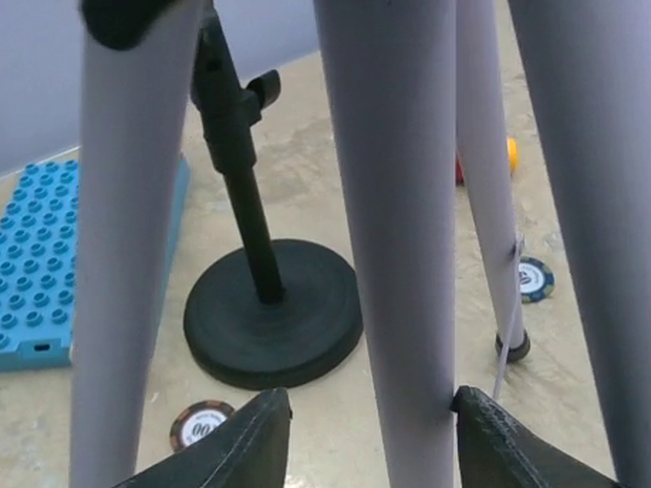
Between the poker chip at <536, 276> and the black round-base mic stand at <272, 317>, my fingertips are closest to the black round-base mic stand.
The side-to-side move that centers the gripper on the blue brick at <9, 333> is 9 inches left.
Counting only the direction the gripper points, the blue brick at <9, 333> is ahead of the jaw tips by 7 inches.
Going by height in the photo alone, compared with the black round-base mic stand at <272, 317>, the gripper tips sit lower.
